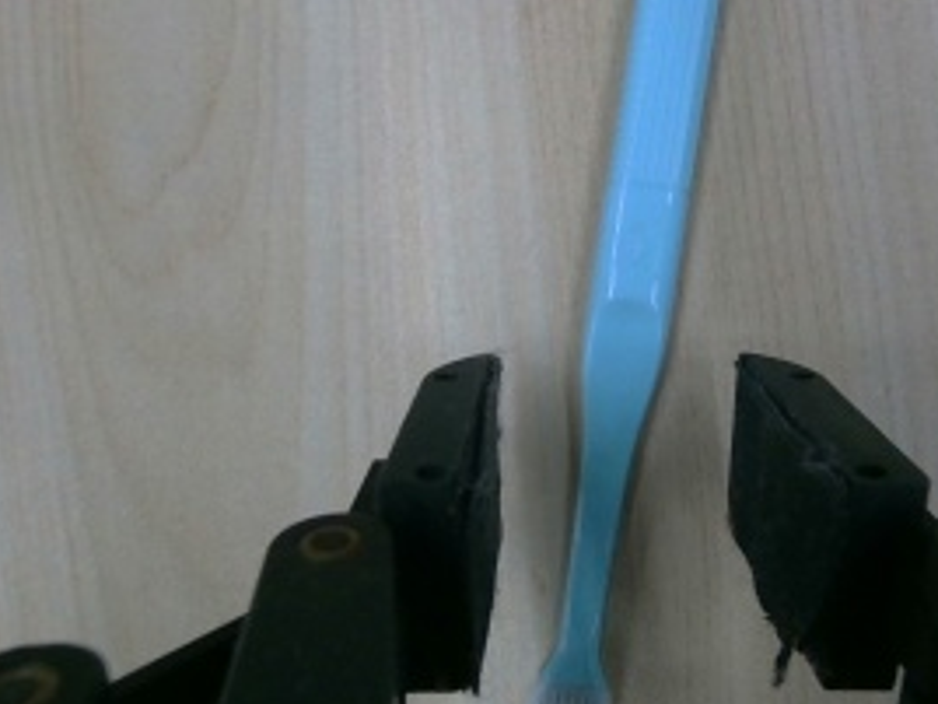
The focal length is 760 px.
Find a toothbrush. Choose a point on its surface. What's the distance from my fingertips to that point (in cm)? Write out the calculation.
Where the fingertips would meet: pixel (621, 411), depth ≈ 11.4 cm
Toothbrush: pixel (642, 236), depth ≈ 11.9 cm
Forward = object depth − fingertip depth = 11.9 − 11.4 = 0.5 cm
Right of the fingertips ≈ 0.4 cm
Down from the fingertips ≈ -2.7 cm
Total distance = √(forward² + right² + down²) = √(0.5² + 0.4² + (-2.7)²) = 2.8 cm
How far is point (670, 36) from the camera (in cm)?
11.8
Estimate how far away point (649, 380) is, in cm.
12.0
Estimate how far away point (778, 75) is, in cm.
12.1
